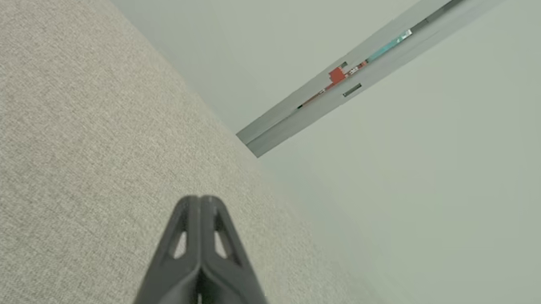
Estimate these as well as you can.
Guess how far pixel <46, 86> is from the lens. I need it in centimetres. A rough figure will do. 23
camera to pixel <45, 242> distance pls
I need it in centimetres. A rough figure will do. 17
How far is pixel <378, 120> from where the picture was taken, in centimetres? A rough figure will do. 82
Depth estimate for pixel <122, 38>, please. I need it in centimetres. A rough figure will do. 37
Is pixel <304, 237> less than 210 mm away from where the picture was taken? No
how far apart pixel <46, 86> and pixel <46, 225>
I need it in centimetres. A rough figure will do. 10
